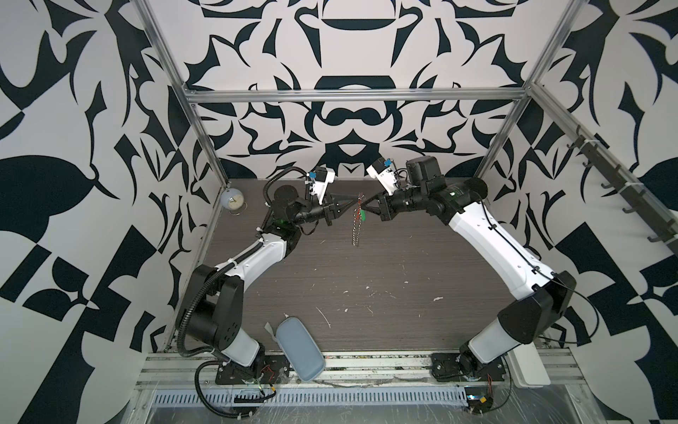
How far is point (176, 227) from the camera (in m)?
0.934
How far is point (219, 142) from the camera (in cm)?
112.7
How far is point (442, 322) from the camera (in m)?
0.842
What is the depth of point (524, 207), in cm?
97.2
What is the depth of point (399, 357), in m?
0.785
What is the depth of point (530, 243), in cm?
95.1
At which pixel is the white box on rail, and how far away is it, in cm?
(528, 370), 70.5 cm
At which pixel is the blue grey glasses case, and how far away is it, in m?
(299, 344), 0.769 m
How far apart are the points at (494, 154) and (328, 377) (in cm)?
106.9
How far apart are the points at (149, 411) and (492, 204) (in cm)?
139.0
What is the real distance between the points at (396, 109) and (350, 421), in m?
1.005
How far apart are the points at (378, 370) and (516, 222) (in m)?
0.742
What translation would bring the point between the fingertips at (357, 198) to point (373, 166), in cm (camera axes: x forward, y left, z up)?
-7.6, -3.5, 7.8
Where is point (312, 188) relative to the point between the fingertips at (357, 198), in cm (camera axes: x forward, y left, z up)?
-5.0, 11.8, 2.4
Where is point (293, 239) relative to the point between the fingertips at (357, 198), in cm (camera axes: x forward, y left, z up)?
-7.5, 16.2, -10.3
